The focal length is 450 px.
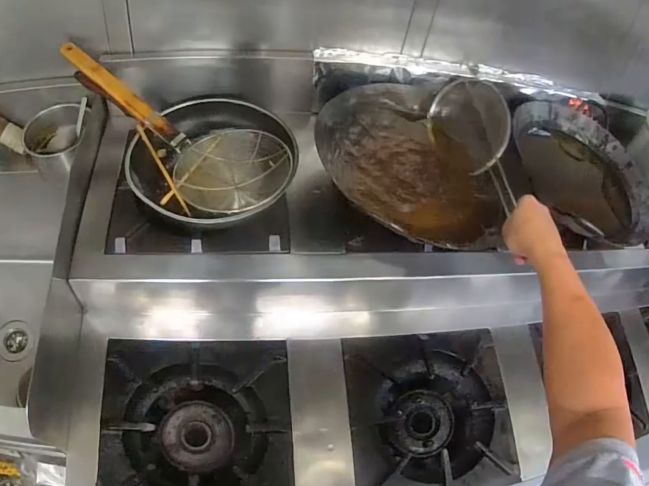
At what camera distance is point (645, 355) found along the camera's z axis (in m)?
0.827

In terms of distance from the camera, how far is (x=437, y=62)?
87.3cm

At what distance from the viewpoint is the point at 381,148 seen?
2.595 ft

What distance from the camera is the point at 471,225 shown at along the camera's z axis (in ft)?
2.414

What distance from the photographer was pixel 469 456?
0.664m

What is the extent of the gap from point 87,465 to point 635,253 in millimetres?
1217

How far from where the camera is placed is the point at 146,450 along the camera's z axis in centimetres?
62.5

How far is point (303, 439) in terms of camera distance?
64.4 cm

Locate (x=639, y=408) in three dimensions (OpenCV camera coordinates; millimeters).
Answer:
(691, 342, 742)

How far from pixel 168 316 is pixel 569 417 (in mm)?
632

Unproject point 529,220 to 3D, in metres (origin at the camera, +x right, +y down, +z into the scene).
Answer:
(0.270, -0.028, 0.546)

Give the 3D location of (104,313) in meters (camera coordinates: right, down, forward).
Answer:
(-0.375, 0.124, 0.705)

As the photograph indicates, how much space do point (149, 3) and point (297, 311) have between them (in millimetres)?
667

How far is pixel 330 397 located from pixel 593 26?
99.2cm

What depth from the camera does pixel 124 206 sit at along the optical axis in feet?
2.373

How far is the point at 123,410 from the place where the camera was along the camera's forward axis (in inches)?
24.43
